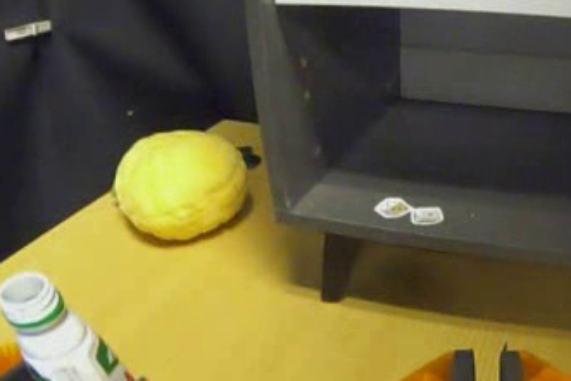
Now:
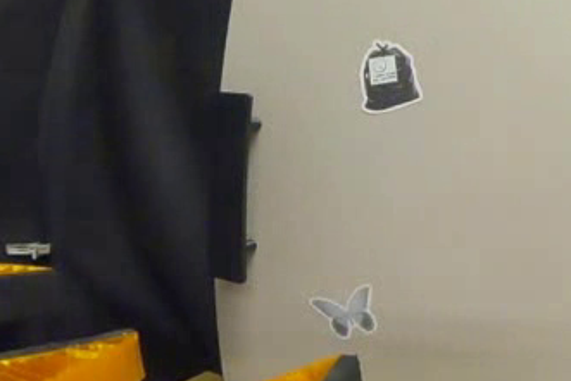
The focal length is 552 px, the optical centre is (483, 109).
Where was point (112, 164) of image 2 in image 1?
out of view
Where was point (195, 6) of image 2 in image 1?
out of view
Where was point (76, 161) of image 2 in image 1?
out of view
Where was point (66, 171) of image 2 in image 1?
out of view
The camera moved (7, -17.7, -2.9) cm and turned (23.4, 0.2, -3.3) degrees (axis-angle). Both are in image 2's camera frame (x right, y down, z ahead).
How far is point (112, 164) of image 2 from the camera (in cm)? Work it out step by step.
Match in image 1: out of view, so can't triangulate
Depth ≈ 86.1 cm
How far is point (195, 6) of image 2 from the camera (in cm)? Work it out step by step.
Match in image 1: out of view, so can't triangulate
Depth ≈ 88.6 cm
